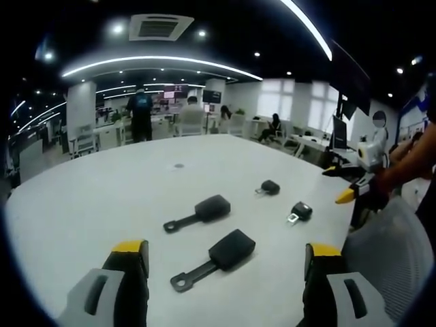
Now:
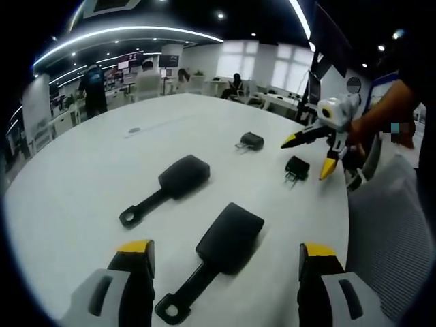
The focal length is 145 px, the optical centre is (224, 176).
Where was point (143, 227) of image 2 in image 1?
[178, 234]
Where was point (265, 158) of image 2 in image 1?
[277, 202]
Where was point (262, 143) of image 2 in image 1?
[278, 189]
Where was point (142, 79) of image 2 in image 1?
[187, 112]
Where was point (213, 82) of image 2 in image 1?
[254, 121]
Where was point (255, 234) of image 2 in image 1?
[248, 251]
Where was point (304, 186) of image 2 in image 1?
[304, 226]
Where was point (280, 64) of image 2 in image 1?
[315, 103]
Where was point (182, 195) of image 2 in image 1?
[209, 221]
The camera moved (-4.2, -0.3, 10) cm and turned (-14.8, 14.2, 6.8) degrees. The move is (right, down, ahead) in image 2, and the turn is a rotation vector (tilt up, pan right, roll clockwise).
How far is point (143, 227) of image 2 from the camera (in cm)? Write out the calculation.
In image 1: (178, 234)
Lens distortion: too large to triangulate
Depth: about 15.8 cm
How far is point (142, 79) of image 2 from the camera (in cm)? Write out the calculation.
In image 1: (187, 112)
Lens distortion: too large to triangulate
Depth: about 185.4 cm
